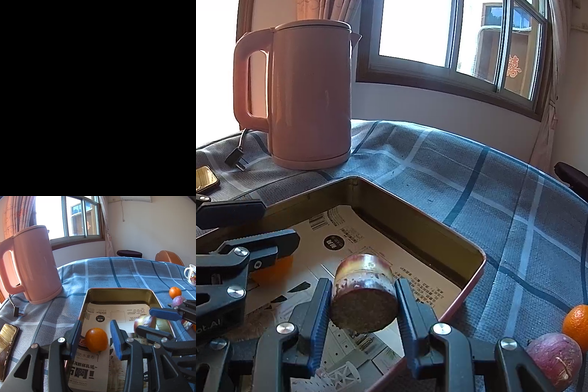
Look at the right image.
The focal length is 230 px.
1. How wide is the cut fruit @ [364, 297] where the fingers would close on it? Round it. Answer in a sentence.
A grasp on the cut fruit @ [364, 297] requires a jaw opening of about 3 cm.
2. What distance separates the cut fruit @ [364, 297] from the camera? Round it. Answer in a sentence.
The estimated depth of the cut fruit @ [364, 297] from the camera is 9 cm.
